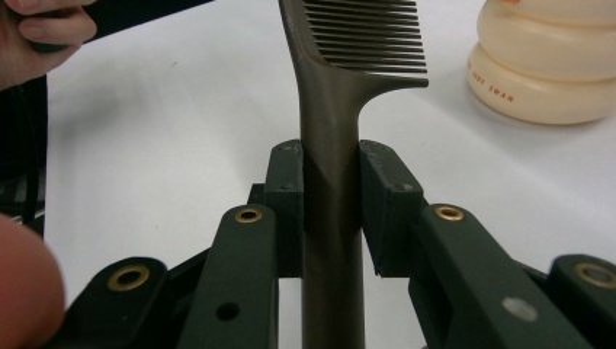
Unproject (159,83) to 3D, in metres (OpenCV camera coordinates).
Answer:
(-0.150, -0.091, 0.318)

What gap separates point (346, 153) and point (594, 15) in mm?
164

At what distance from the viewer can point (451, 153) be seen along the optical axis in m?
0.205

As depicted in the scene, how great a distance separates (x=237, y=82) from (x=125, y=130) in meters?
0.107

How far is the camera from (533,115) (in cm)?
20.2

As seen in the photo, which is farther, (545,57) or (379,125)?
(379,125)

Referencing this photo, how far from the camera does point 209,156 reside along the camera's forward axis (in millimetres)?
235

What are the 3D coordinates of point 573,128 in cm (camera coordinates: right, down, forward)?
(17.4, -3.0, 20.6)

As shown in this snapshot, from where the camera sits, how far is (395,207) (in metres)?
0.072

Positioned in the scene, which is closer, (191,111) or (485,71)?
(485,71)

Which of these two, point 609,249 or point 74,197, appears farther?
point 74,197

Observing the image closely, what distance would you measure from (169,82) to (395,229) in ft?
1.012

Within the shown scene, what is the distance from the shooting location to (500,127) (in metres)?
0.215

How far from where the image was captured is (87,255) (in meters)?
0.190

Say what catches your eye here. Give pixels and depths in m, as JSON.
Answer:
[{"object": "teeth", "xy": [374, 37], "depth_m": 0.093}]

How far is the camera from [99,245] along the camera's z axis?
0.193 m

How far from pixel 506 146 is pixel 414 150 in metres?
0.057

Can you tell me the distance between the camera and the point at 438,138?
215mm
